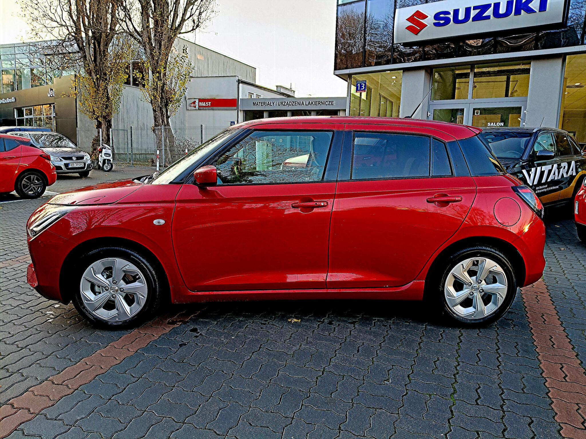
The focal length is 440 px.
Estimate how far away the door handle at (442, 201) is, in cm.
291.5
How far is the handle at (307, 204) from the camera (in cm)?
288.3
